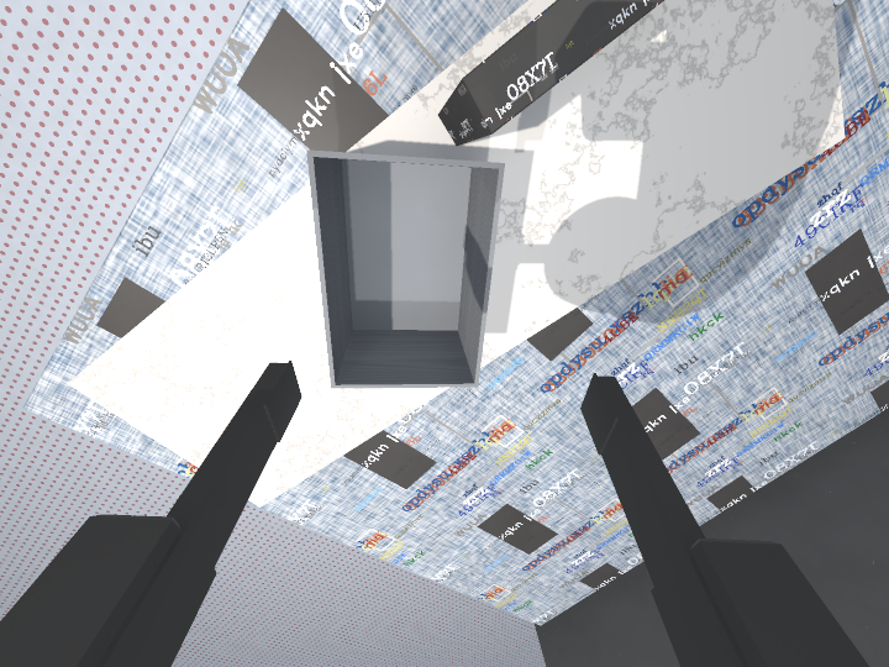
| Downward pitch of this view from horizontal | 63 degrees |
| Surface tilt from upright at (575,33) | 90 degrees |
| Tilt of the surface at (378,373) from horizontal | 90 degrees |
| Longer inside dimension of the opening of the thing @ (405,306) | 0.144 meters |
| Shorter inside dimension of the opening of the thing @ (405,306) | 0.100 meters |
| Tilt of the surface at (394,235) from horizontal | 0 degrees |
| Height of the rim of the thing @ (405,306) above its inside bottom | 0.091 meters |
